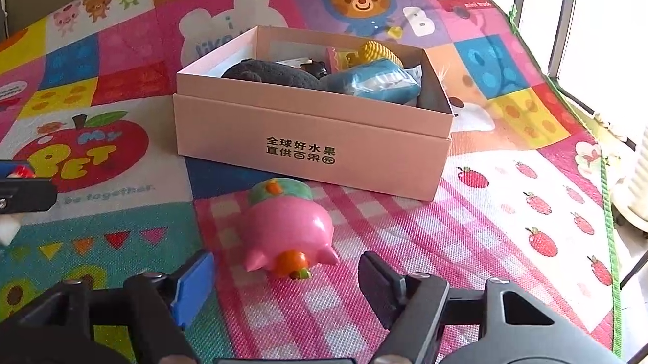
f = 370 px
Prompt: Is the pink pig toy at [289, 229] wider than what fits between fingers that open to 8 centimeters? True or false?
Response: false

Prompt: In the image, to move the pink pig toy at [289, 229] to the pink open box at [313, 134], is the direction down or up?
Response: up

